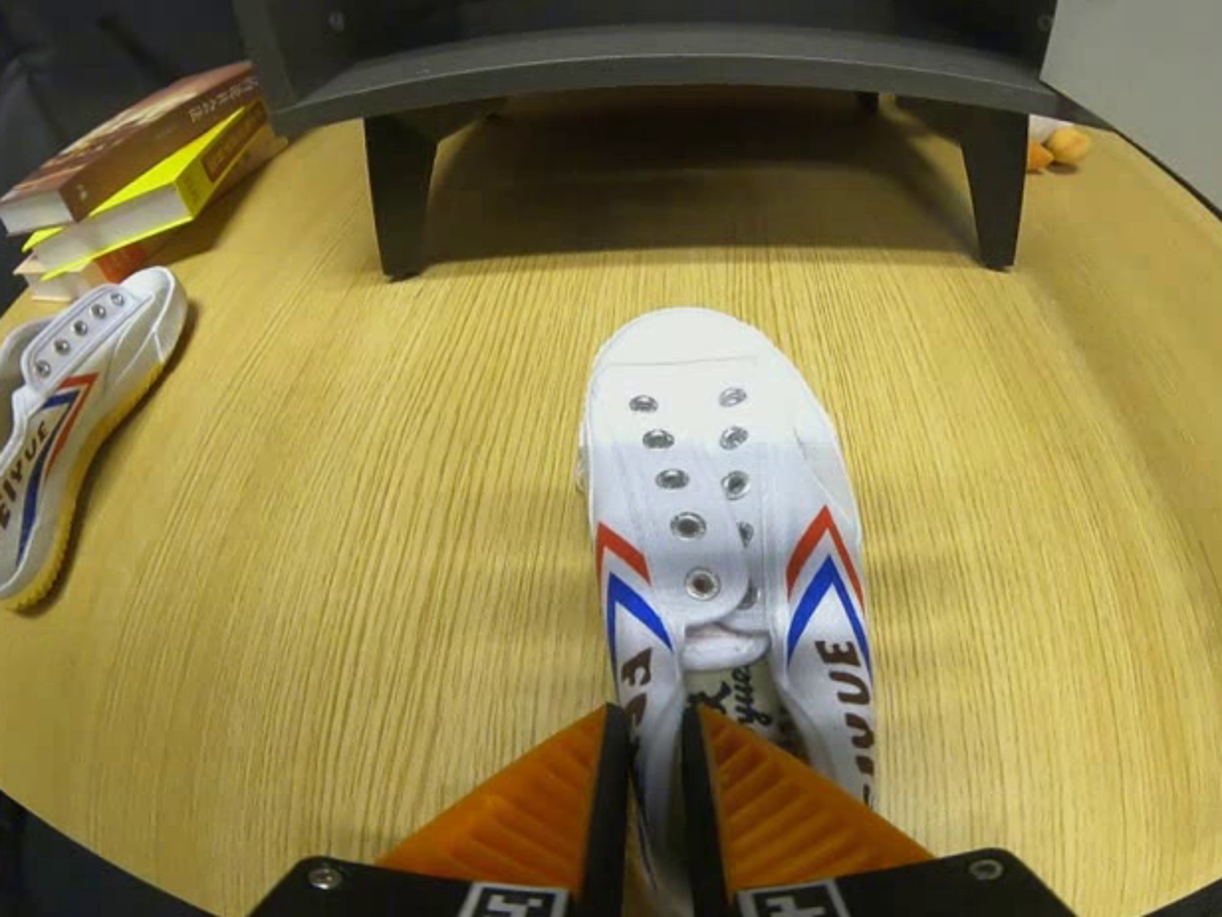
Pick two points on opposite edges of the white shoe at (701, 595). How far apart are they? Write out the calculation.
Actual size ≈ 6.2 cm
Endpoints: (603, 610), (863, 573)
Apparent size = sqrt((863 - 603)^2 + (610 - 573)^2) = 263 px
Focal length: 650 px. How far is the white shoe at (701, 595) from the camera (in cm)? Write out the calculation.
Distance from the camera = focal length * actual size / apparent size = 650 * 6.2 / 263 = 15.3 cm
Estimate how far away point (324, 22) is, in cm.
19.6
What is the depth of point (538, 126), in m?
0.408
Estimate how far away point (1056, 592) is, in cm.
19.0
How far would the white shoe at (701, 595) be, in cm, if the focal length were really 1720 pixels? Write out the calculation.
Distance from the camera = focal length * actual size / apparent size = 1720 * 6.2 / 263 = 40.5 cm
